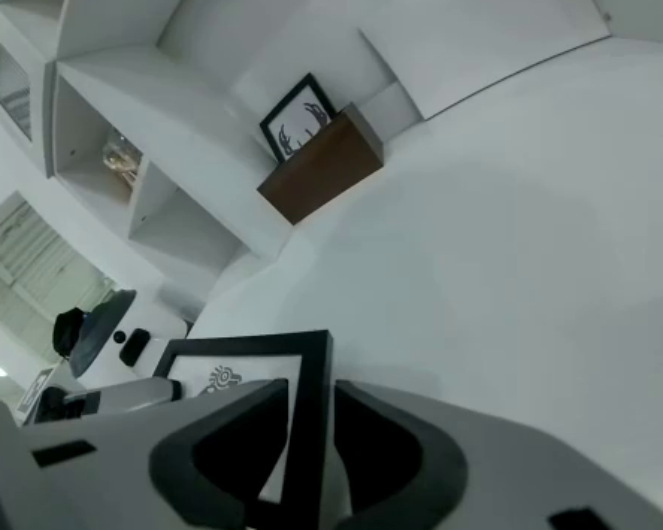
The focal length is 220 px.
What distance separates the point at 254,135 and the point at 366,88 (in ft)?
0.807

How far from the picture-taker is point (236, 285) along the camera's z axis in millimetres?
423

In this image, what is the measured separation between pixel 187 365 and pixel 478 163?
0.301m

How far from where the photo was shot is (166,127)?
270 mm

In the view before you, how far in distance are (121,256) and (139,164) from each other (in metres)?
0.989

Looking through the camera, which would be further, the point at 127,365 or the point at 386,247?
the point at 127,365

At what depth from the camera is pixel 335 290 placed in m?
0.204

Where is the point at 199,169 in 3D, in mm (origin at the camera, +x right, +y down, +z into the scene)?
(-201, -150, 301)

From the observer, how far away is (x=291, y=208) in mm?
399

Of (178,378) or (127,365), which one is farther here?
(127,365)

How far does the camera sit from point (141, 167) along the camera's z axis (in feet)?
0.857

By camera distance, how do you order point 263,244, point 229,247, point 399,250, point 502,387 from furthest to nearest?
point 229,247, point 263,244, point 399,250, point 502,387

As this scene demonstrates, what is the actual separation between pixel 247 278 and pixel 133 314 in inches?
31.91

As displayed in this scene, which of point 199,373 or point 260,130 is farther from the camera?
point 260,130

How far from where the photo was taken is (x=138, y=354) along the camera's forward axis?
2.313 ft

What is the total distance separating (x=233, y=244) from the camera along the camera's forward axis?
0.620 m

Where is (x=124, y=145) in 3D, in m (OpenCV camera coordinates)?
(-0.320, -0.193, 0.250)

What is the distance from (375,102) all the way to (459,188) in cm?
28.6

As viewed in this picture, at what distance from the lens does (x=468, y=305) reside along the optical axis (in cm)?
11.4

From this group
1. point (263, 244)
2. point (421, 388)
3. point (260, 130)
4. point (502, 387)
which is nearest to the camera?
point (502, 387)

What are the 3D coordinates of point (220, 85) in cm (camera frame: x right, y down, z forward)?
(-22.8, -38.4, 37.4)

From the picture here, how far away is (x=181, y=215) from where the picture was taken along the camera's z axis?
1.690ft

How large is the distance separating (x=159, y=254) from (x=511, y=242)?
1.989 ft
